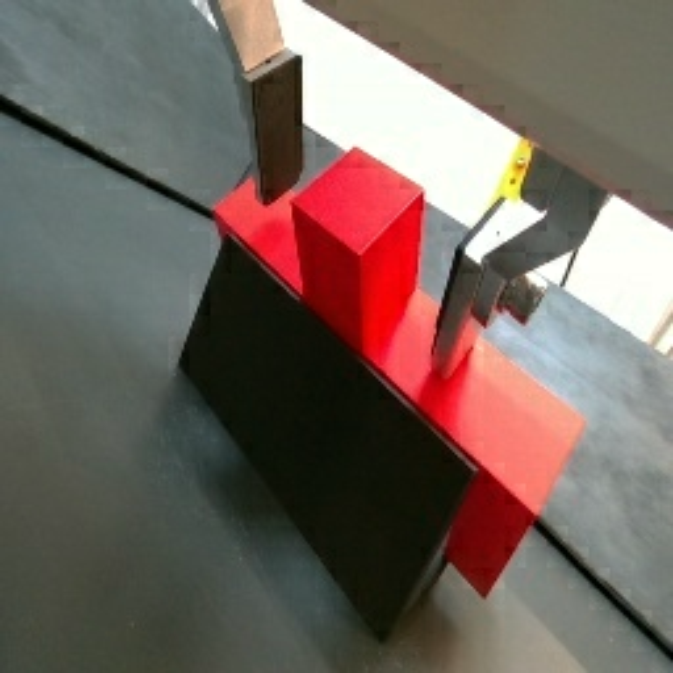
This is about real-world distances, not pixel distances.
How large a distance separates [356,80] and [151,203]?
1.635ft

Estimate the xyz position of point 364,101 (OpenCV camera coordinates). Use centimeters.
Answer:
(6.5, -32.4, 74.5)

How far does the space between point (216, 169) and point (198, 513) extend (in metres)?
0.451

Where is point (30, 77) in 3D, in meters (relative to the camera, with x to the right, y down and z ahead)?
(-0.244, -0.160, 0.333)

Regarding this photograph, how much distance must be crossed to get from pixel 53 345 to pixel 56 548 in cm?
7.1

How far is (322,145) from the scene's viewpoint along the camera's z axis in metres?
0.597

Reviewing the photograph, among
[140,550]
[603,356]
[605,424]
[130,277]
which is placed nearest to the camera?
[140,550]

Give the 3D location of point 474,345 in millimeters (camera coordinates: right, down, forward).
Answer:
(49, 2, 139)

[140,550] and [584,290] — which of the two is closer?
[140,550]

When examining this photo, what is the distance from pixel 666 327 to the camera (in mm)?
454

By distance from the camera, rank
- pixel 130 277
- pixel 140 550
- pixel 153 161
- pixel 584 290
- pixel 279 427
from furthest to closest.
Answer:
1. pixel 584 290
2. pixel 153 161
3. pixel 130 277
4. pixel 279 427
5. pixel 140 550

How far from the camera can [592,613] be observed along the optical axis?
9.56 inches

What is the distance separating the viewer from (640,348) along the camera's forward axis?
38.6 cm

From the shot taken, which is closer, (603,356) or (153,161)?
(603,356)

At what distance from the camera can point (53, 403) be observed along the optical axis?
0.392 ft

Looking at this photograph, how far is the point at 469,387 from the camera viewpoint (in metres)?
0.131

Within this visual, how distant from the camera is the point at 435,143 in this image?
0.681 metres

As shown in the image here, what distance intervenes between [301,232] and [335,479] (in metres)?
0.062

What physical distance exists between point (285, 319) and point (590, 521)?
0.281 meters

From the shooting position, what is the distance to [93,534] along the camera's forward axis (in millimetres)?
96

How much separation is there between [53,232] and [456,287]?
0.205 meters

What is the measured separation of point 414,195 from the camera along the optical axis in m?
0.127

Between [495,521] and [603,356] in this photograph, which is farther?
[603,356]
